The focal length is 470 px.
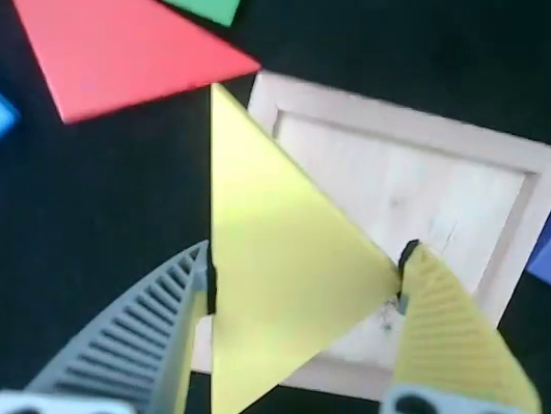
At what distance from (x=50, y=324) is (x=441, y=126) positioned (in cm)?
16.2

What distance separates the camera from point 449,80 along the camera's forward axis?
16.9cm

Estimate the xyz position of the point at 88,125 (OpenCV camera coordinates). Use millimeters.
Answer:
(-64, -28, 157)

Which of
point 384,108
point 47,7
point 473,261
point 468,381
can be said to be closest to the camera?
point 468,381

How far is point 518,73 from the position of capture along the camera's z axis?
171 mm

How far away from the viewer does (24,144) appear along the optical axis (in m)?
0.157

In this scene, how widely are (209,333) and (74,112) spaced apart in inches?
3.80

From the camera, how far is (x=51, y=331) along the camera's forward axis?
181 millimetres

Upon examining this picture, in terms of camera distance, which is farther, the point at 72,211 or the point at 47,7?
the point at 72,211

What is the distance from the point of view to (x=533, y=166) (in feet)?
0.581

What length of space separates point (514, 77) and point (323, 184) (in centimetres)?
7.7

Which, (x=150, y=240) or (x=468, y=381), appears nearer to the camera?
(x=468, y=381)

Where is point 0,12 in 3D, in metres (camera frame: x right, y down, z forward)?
(-0.086, -0.061, 0.142)

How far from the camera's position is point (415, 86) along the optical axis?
0.168 metres

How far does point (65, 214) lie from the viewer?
16.6 cm

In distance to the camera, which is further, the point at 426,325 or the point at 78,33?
the point at 78,33

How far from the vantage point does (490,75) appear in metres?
0.170

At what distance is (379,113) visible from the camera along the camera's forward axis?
16.4 centimetres

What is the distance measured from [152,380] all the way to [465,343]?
58 mm

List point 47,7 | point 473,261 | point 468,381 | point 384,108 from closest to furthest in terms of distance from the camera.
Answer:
point 468,381
point 47,7
point 384,108
point 473,261

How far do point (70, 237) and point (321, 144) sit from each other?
97mm

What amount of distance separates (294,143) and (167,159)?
0.045 metres

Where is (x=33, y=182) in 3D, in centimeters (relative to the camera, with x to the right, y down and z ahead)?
(-8.4, -0.9, 16.1)
